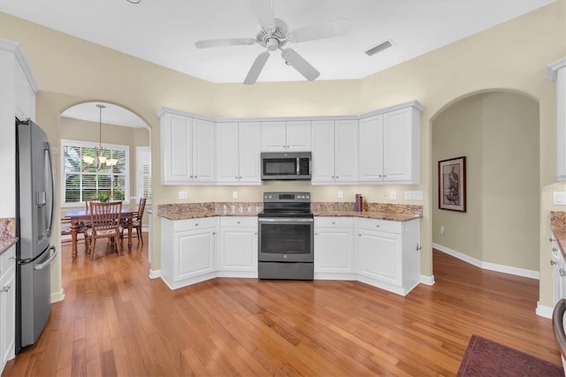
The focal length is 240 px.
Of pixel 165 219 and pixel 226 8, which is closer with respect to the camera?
pixel 226 8

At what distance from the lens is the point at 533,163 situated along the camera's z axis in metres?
3.34

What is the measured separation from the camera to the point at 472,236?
4.02 meters

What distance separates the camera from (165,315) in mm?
2449

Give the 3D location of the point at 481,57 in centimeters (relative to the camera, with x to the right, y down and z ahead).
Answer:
(232, -153, 282)

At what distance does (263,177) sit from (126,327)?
2.34 meters

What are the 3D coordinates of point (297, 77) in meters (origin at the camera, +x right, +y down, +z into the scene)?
(0.23, -1.79, 3.87)

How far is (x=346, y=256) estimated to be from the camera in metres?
3.29

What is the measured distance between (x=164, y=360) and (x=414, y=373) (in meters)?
1.82

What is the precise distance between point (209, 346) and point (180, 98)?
3.35 metres

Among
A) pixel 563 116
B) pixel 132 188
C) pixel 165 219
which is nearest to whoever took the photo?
pixel 563 116

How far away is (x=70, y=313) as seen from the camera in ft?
8.14

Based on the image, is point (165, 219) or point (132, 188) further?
point (132, 188)

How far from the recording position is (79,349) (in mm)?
1958

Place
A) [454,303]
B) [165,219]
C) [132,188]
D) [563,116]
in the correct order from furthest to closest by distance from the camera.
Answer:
[132,188] → [165,219] → [454,303] → [563,116]

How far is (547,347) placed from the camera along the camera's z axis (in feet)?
6.35

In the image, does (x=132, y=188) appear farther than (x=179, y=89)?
Yes

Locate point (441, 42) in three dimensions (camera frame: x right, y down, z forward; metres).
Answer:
(1.99, -1.83, 3.03)

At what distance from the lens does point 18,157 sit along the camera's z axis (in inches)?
75.0

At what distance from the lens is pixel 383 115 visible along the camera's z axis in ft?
10.9

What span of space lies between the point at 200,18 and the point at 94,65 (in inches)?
60.8

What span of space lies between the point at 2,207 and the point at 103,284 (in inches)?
71.1

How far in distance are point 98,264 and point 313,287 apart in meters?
3.56
